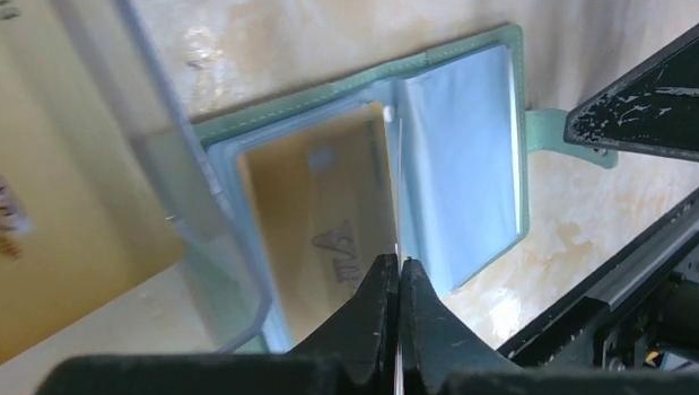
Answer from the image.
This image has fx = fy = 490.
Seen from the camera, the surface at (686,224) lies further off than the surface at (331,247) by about 23.8 cm.
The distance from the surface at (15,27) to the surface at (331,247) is 10.2 cm.
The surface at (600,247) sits 31.1 cm from the camera.
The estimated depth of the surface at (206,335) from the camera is 15.6 cm.
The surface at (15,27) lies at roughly 9.1 cm from the camera.
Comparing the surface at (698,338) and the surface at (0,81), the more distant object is the surface at (698,338).
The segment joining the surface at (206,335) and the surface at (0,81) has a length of 9.2 cm.
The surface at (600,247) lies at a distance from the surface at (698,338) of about 12.2 cm.
